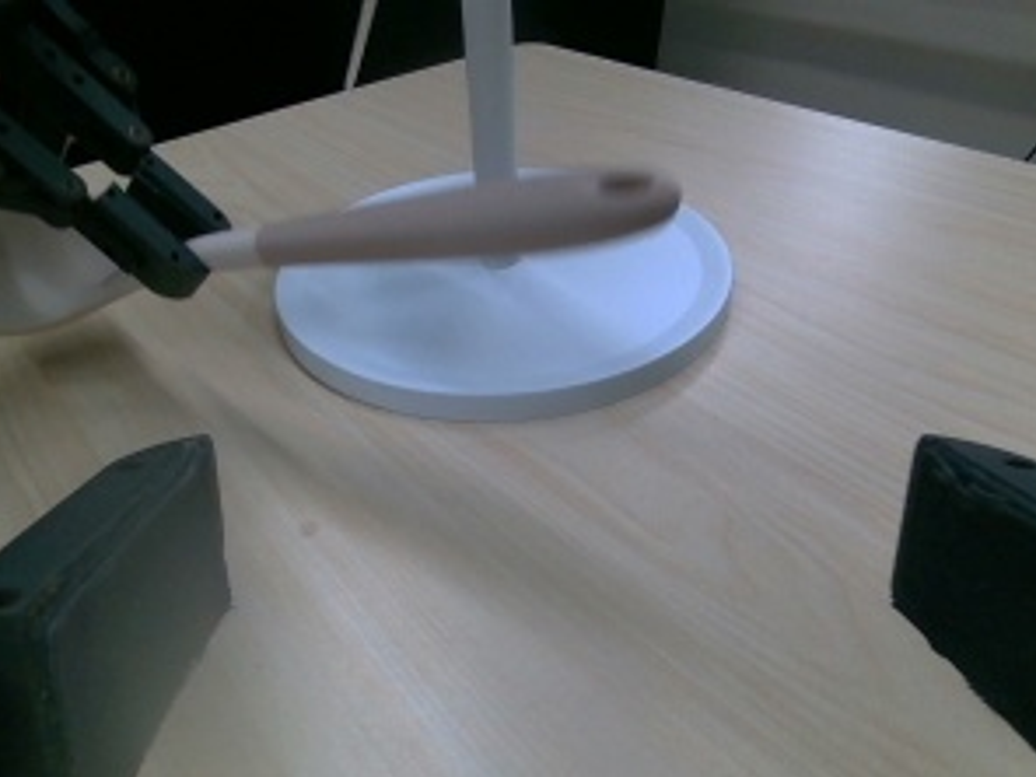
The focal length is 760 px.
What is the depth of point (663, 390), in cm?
29.0
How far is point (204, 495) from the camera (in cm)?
8.7
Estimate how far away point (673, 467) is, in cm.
25.7
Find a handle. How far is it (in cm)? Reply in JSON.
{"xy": [586, 204], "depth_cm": 21.7}
